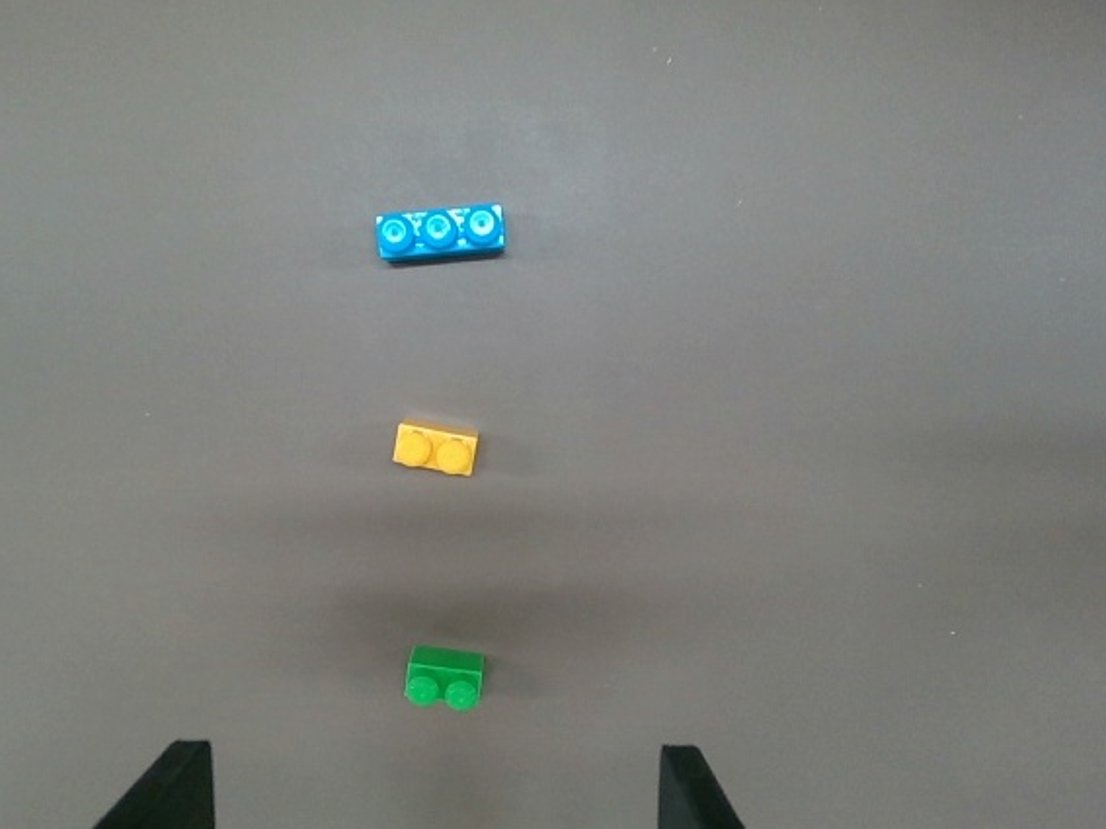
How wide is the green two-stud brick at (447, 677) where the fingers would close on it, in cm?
6.3 cm
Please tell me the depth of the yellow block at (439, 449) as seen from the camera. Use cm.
59.3 cm
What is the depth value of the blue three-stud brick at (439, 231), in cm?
55.2 cm
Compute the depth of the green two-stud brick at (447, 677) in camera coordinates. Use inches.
24.7 in
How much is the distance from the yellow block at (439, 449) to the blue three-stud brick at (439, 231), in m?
0.164 m
